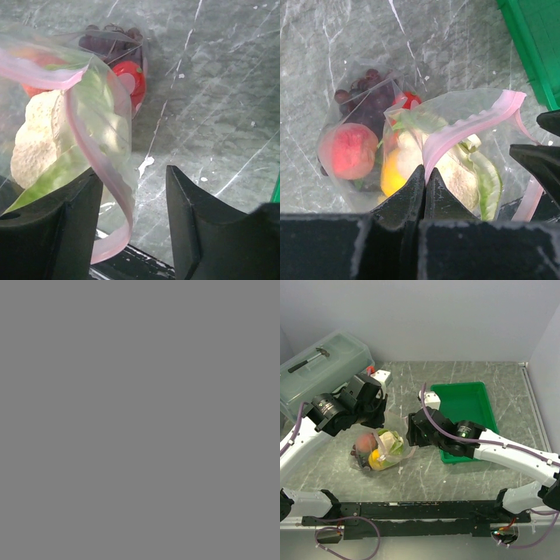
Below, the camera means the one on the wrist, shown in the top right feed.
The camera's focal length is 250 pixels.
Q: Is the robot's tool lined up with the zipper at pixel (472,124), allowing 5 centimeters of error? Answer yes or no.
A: Yes.
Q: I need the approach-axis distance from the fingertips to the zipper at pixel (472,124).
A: 1.9 centimeters ahead.
